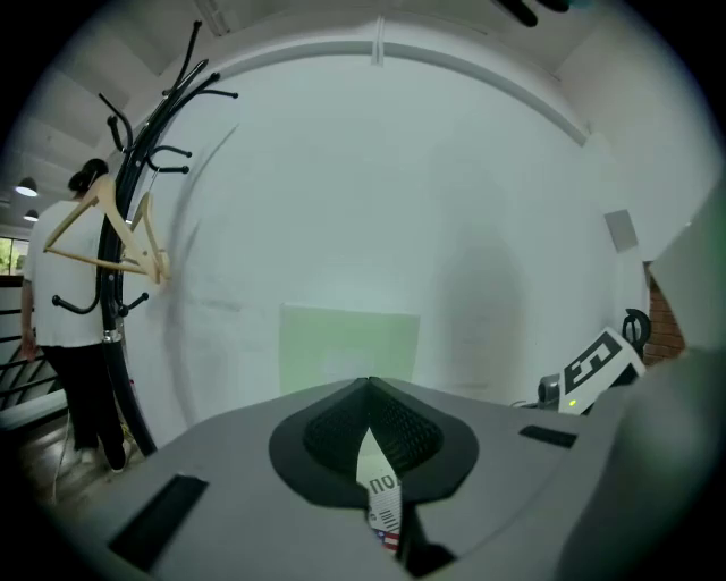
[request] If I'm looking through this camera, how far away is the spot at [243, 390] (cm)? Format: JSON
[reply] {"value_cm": 34.9}
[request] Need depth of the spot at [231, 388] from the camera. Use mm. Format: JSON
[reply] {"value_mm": 350}
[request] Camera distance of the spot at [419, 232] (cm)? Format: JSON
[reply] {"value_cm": 36.3}
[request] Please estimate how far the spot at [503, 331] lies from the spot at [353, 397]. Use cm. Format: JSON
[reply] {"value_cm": 45.3}
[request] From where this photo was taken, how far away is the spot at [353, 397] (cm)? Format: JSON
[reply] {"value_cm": 8.7}
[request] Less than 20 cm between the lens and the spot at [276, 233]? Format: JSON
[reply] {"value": false}
